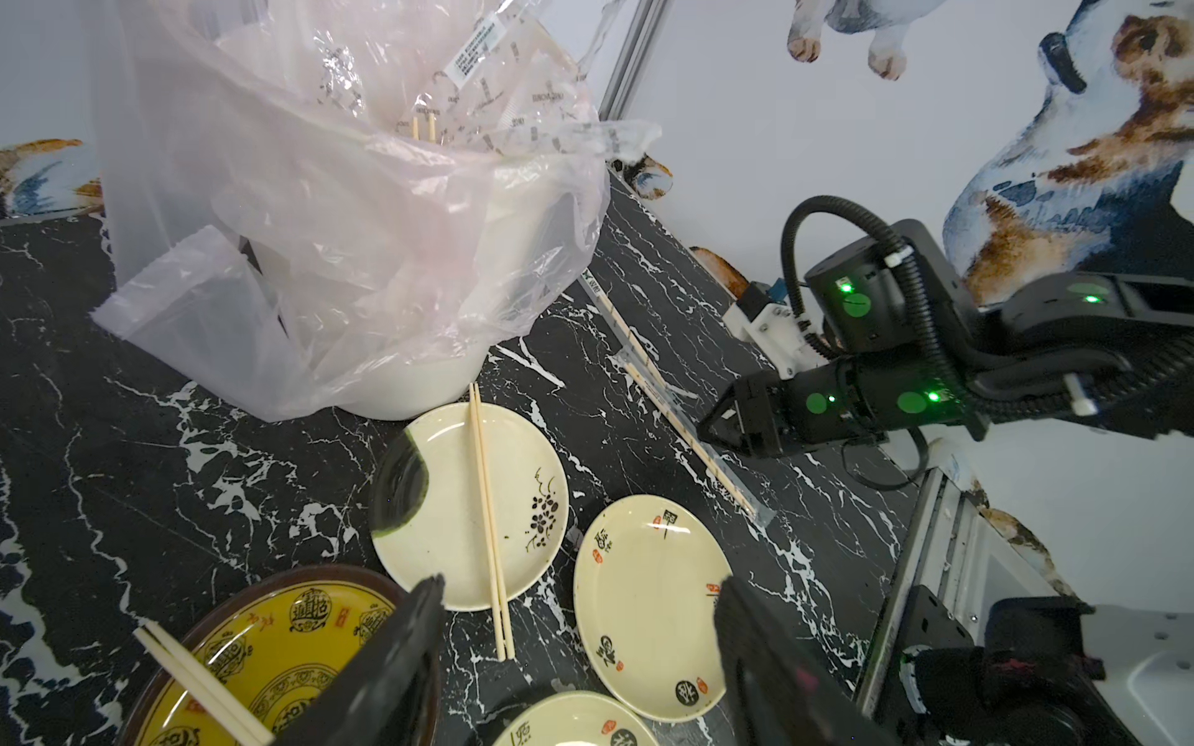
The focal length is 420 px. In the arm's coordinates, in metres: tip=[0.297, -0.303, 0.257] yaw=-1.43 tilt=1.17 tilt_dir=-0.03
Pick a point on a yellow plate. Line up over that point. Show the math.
Yellow plate: at (280, 638)
Spot straight below the gripper: (447, 676)
Error right in the image ≈ -0.101 m
Error up in the image ≈ 0.014 m
Image right, in the arm's axes = (cos(yaw), sin(yaw)) = (cos(-1.43), sin(-1.43)) = (0.140, -0.990)
Image up, in the arm's axes = (-sin(yaw), cos(yaw)) = (0.990, 0.140)
Move = error right × image right + error up × image up = -0.101 × (0.140, -0.990) + 0.014 × (0.990, 0.140) = (0.000, 0.102) m
Target = tip + move = (0.297, -0.303) + (0.000, 0.102) = (0.297, -0.201) m
Distance to move = √(0.000² + 0.102²) = 0.102 m
Lined up before the move (within 0.02 m)? 0.102 ≥ 0.02, so no
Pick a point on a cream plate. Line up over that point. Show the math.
Cream plate: at (653, 568)
Spot straight below the gripper: (447, 676)
Error right in the image ≈ 0.156 m
Error up in the image ≈ 0.073 m
Image right, in the arm's axes = (cos(yaw), sin(yaw)) = (cos(-1.43), sin(-1.43)) = (0.140, -0.990)
Image up, in the arm's axes = (-sin(yaw), cos(yaw)) = (0.990, 0.140)
Move = error right × image right + error up × image up = 0.156 × (0.140, -0.990) + 0.073 × (0.990, 0.140) = (0.094, -0.144) m
Target = tip + move = (0.297, -0.303) + (0.094, -0.144) = (0.391, -0.447) m
Distance to move = √(0.094² + (-0.144)²) = 0.172 m
Lined up before the move (within 0.02 m)? 0.172 ≥ 0.02, so no
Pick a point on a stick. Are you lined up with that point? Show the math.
Stick: at (474, 397)
Spot straight below the gripper: (447, 676)
Error right in the image ≈ -0.017 m (as if seen from straight overhead; perspective puts the point's pixel right of the landing spot)
Error up in the image ≈ 0.182 m
Image right, in the arm's axes = (cos(yaw), sin(yaw)) = (cos(-1.43), sin(-1.43)) = (0.140, -0.990)
Image up, in the arm's axes = (-sin(yaw), cos(yaw)) = (0.990, 0.140)
Move = error right × image right + error up × image up = -0.017 × (0.140, -0.990) + 0.182 × (0.990, 0.140) = (0.178, 0.042) m
Target = tip + move = (0.297, -0.303) + (0.178, 0.042) = (0.475, -0.261) m
Distance to move = √(0.178² + 0.042²) = 0.183 m
Lined up (within 0.02 m)? 0.183 ≥ 0.02, so no
